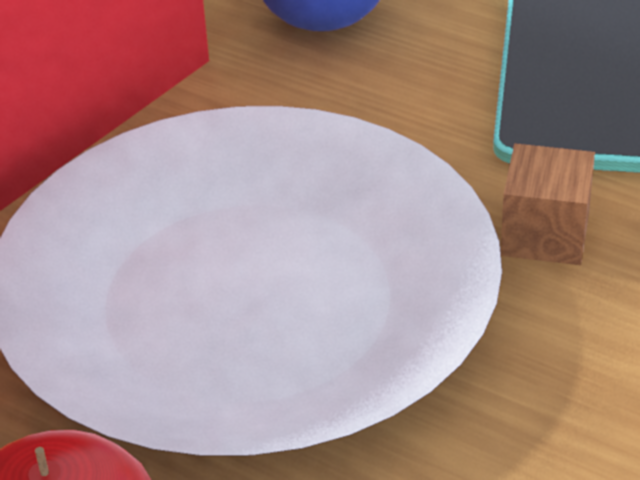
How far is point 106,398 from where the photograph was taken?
560mm

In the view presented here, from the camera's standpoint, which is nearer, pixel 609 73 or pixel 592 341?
pixel 592 341

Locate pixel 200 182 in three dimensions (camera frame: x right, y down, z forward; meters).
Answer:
(-0.049, -0.024, 0.656)

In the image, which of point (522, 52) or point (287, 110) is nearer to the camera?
point (287, 110)

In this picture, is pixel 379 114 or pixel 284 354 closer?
pixel 284 354

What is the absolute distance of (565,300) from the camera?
60.9cm

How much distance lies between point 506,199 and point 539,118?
8.4cm

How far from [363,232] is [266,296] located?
2.03 inches

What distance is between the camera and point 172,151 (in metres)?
0.66

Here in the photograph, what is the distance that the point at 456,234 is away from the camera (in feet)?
2.01

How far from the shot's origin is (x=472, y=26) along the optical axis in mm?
751

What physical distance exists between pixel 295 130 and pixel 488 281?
0.403ft

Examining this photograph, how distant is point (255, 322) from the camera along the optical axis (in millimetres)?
601

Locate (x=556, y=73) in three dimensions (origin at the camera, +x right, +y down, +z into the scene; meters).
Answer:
(0.105, -0.074, 0.706)

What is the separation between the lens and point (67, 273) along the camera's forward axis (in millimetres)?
615

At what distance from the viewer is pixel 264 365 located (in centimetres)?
58.4

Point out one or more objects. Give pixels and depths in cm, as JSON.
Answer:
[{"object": "plate", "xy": [245, 280], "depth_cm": 61.8}]

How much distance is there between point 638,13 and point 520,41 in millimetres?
60
